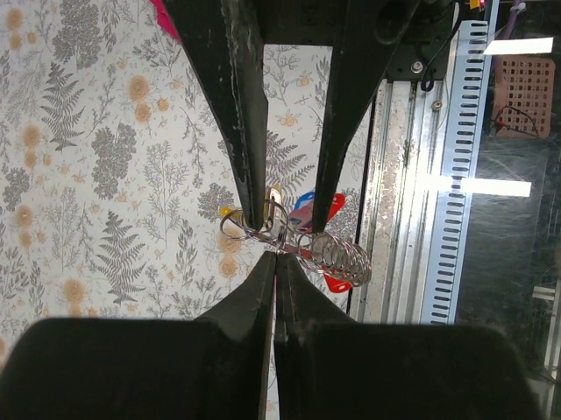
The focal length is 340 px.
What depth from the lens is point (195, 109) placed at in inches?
20.32

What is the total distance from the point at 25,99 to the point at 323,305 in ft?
2.437

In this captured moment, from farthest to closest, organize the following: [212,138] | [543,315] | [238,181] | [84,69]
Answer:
[84,69] → [212,138] → [543,315] → [238,181]

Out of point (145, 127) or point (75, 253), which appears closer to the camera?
point (145, 127)

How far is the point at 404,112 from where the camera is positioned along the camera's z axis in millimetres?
438

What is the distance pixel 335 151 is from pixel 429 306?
1.290 ft

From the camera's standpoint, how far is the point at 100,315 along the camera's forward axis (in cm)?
57.6

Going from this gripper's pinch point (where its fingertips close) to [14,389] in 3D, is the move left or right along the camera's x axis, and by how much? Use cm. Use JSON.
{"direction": "left", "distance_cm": 2.0}

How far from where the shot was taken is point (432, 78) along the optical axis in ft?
1.379

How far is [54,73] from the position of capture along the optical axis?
58.8 cm

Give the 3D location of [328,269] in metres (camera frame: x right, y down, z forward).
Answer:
(0.023, 0.028, 0.174)

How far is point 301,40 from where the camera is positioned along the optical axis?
13.9 centimetres

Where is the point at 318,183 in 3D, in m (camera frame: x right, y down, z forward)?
(0.013, -0.011, 0.119)

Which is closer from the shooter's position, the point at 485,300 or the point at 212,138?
the point at 485,300

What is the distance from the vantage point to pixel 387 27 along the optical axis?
0.084 meters

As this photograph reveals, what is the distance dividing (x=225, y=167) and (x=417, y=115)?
0.273m

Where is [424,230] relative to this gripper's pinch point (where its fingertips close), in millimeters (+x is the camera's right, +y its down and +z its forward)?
(185, 2, 285)

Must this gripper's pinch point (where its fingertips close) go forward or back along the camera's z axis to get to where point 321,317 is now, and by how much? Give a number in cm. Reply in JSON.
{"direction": "back", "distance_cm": 7.2}

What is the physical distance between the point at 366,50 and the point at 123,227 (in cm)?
55.3

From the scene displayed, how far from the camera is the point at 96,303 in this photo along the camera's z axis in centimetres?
57.7

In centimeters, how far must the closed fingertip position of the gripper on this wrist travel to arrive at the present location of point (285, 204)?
33.6

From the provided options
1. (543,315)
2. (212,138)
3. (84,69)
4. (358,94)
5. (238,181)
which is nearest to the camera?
(358,94)

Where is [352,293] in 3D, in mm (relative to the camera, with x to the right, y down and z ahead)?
(95, 107, 462)

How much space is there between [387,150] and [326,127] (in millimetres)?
366

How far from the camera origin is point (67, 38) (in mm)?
579

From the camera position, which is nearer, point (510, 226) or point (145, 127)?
point (510, 226)

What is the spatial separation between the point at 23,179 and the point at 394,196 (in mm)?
643
